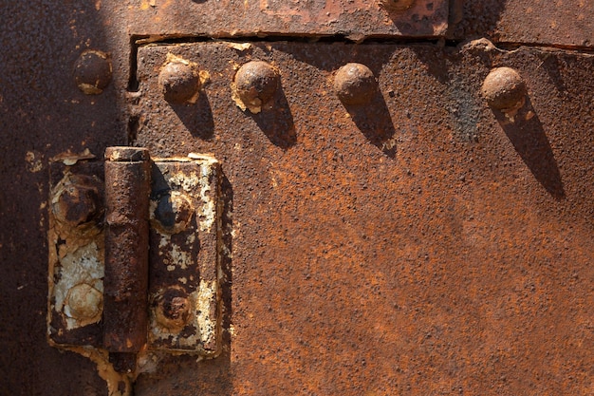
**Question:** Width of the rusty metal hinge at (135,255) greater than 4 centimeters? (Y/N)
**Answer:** Y.

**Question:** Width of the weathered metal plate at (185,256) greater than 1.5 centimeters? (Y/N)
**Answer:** Y.

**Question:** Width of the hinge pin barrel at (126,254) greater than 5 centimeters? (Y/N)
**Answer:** N.

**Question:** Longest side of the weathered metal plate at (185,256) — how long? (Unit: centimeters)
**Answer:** 10.3 centimeters.

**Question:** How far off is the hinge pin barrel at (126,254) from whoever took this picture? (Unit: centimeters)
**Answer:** 50.2 centimeters.

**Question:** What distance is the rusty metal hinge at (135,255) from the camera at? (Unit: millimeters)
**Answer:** 504 millimeters.

